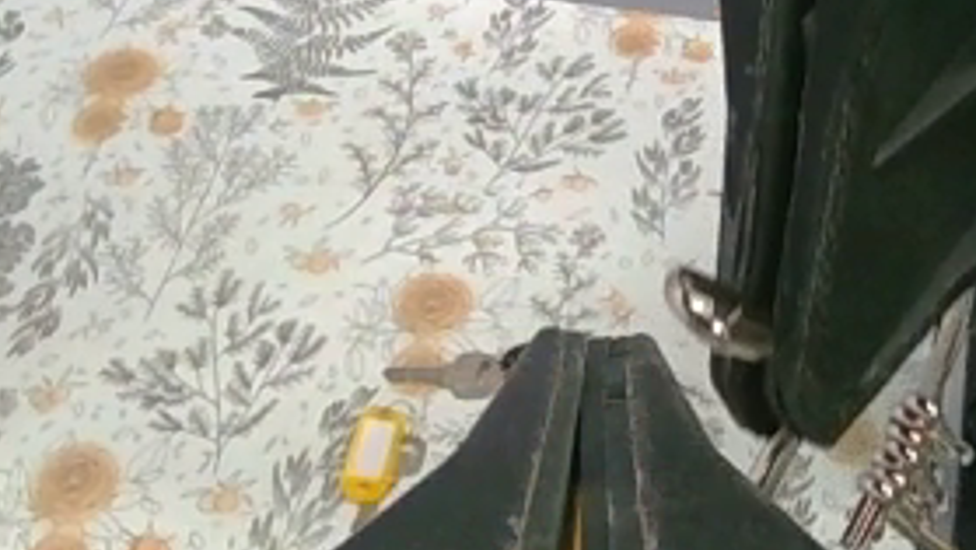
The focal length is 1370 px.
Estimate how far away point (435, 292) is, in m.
0.675
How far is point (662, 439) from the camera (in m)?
0.108
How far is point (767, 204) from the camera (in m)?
0.182
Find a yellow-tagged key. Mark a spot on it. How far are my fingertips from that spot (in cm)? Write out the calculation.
Where the fingertips would meet: pixel (575, 364), depth ≈ 14.9 cm
Yellow-tagged key: pixel (379, 436), depth ≈ 61.1 cm
Forward = object depth - fingertip depth = 61.1 - 14.9 = 46.2 cm
Right of the fingertips ≈ -10.0 cm
Down from the fingertips ≈ 9.0 cm
Total distance = sqrt(forward^2 + right^2 + down^2) = sqrt(46.2^2 + (-10.0)^2 + 9.0^2) = 48.1 cm
